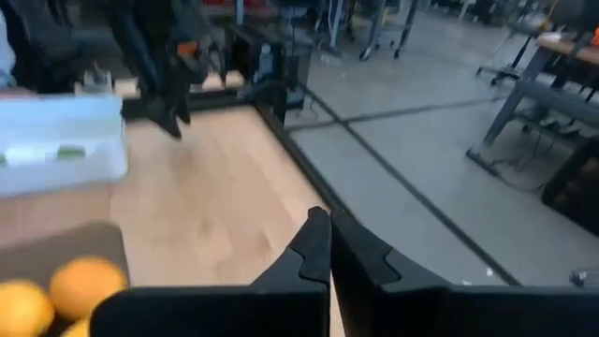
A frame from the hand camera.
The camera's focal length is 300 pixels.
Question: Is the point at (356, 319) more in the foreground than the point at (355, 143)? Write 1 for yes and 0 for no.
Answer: 1

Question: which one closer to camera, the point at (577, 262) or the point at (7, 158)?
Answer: The point at (7, 158).

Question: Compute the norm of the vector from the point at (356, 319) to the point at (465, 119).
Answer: 3.17 metres.

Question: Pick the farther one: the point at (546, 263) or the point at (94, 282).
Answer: The point at (546, 263).

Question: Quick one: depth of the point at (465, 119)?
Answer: 2.81 metres.

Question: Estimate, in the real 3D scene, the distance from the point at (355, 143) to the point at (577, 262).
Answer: 1.43 metres.

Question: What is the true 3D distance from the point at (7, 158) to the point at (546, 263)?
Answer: 2.11 metres.

